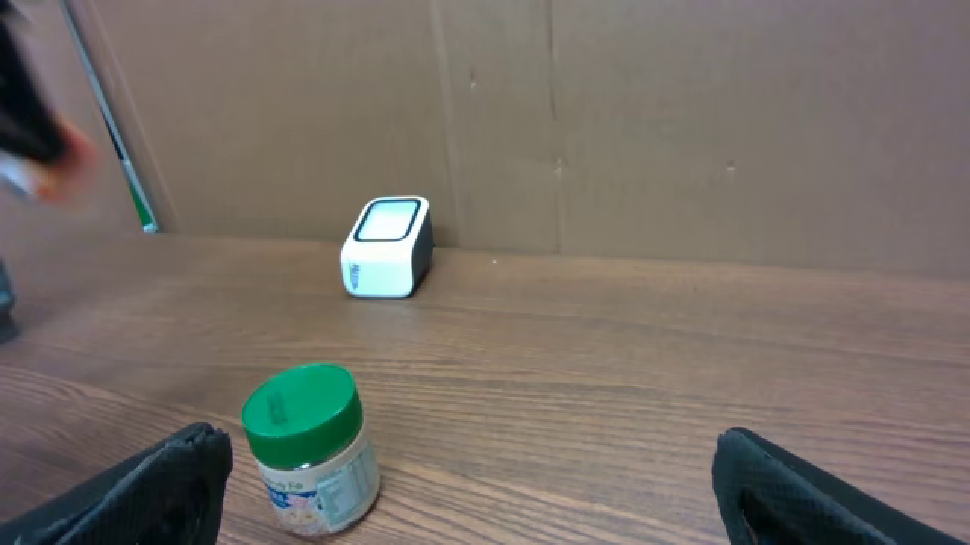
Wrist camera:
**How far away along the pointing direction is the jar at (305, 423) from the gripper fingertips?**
13.4 centimeters in the pointing direction.

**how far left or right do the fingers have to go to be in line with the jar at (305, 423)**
I'd say 9.6 centimeters to the left.

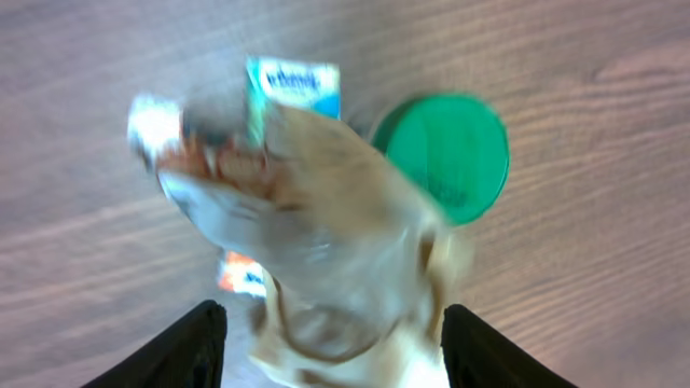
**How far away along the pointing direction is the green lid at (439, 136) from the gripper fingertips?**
8.7 centimeters in the pointing direction.

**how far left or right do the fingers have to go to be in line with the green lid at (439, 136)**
I'd say 4.4 centimeters to the right.

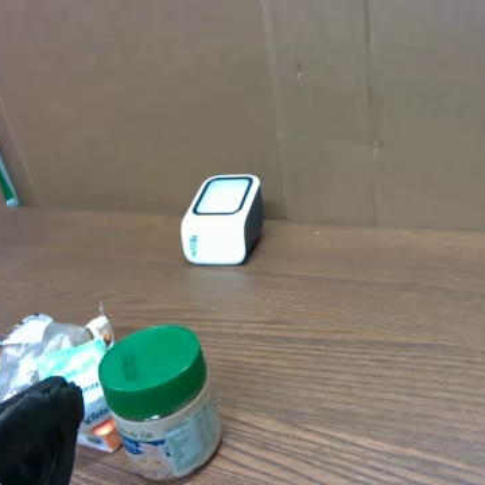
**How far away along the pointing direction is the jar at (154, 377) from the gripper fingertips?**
13.3 centimeters in the pointing direction.

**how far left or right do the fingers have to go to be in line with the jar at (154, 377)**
I'd say 9.2 centimeters to the left.

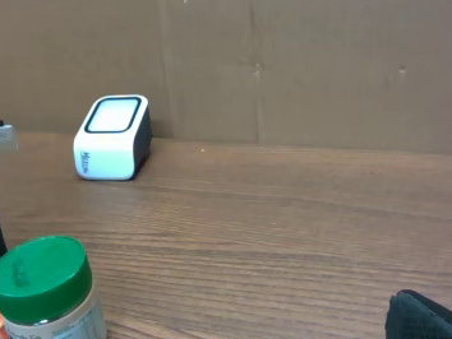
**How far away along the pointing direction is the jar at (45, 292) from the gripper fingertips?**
12.8 centimeters in the pointing direction.

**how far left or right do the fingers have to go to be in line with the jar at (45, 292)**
I'd say 9.2 centimeters to the left.

